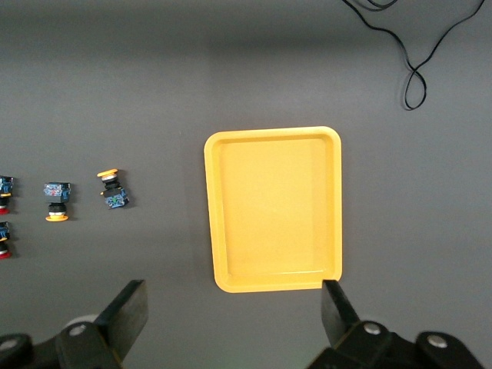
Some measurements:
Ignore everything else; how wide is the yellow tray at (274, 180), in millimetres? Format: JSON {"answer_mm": 263}
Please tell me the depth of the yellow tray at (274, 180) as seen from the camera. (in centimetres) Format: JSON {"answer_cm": 61.2}
